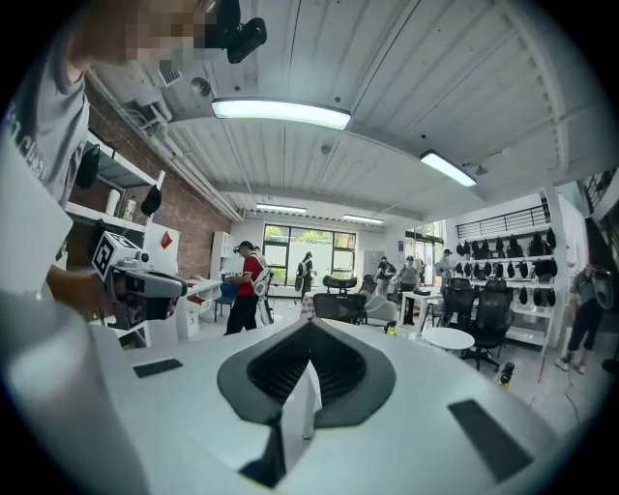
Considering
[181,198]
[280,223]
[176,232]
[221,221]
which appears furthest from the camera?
[280,223]

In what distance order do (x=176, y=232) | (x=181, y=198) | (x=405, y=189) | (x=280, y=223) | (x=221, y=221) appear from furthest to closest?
(x=280, y=223)
(x=221, y=221)
(x=405, y=189)
(x=181, y=198)
(x=176, y=232)

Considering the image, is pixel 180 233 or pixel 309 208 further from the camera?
pixel 309 208

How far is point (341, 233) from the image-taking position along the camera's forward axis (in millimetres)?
4729

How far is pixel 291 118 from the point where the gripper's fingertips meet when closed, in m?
1.542

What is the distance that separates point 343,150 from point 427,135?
1156 millimetres

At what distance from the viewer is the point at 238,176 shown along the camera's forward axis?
2693 mm

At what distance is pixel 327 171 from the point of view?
2448mm

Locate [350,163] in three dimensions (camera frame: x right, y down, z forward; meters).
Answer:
(0.656, -1.339, 2.161)

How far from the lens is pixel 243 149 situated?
189.4 centimetres

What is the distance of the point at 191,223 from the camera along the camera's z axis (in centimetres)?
244.8

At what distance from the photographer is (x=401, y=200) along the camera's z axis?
2993 mm

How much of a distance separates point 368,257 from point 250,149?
14.237 feet

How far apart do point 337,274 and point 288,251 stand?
1724mm

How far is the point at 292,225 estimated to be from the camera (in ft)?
15.198

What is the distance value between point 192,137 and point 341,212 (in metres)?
3.935

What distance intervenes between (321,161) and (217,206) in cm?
287.2

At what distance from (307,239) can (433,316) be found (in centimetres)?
383.0

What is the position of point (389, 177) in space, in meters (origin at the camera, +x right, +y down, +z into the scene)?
(1.448, -1.259, 2.356)

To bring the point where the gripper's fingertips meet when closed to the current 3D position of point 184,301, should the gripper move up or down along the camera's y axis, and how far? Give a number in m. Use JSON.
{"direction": "down", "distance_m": 0.720}

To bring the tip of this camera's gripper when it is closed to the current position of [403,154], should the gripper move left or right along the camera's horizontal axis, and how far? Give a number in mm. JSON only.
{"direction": "right", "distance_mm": 1160}

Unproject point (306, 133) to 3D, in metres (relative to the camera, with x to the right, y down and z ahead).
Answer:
(-0.055, -1.458, 1.632)

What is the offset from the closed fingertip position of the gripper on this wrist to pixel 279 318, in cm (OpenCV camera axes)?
(-68.1, 154.8, 288.8)

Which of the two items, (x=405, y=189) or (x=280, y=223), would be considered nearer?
(x=405, y=189)

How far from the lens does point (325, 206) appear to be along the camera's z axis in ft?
13.073

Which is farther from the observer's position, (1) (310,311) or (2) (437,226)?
(2) (437,226)

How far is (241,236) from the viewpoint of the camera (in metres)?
4.606
